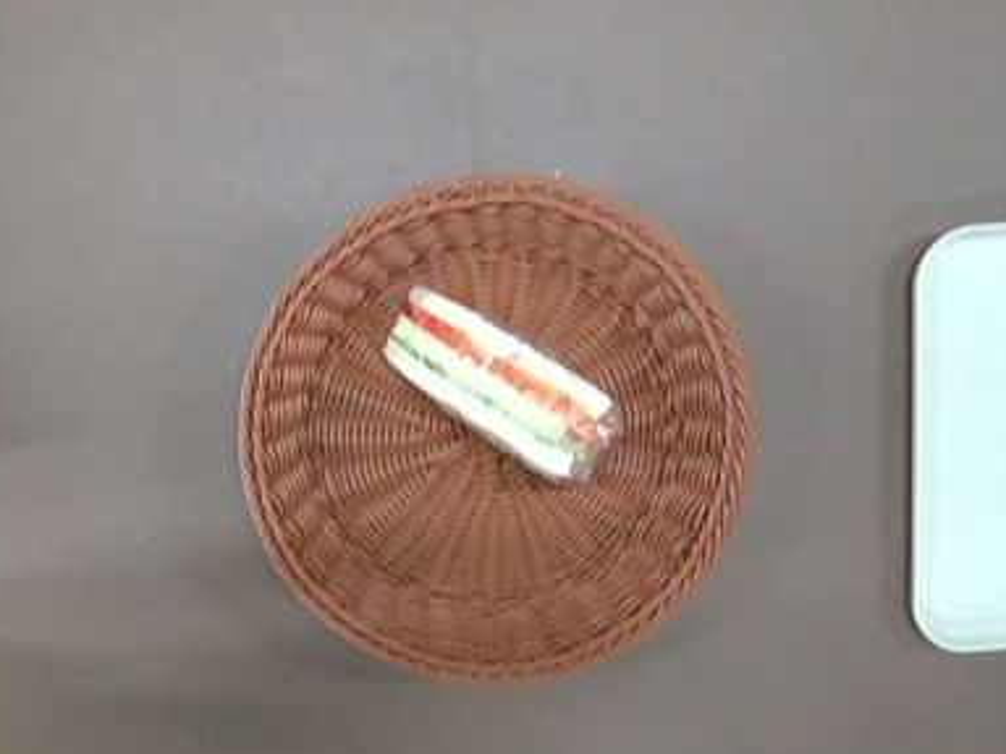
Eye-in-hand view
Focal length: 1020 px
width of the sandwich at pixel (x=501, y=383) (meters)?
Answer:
Side to side, the width of the sandwich at pixel (x=501, y=383) is about 0.052 m.
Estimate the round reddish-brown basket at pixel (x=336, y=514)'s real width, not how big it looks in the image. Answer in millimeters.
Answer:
From the image, the width of the round reddish-brown basket at pixel (x=336, y=514) is estimated at 291 mm.
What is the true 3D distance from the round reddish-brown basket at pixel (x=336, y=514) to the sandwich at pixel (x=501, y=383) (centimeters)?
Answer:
Measured in 3D, the distance from the round reddish-brown basket at pixel (x=336, y=514) to the sandwich at pixel (x=501, y=383) is 15.5 cm.
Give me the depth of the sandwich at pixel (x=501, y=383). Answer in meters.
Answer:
The estimated depth of the sandwich at pixel (x=501, y=383) from the camera is 0.528 m.
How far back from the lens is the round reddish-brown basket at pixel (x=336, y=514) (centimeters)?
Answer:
The depth of the round reddish-brown basket at pixel (x=336, y=514) is 63.0 cm.
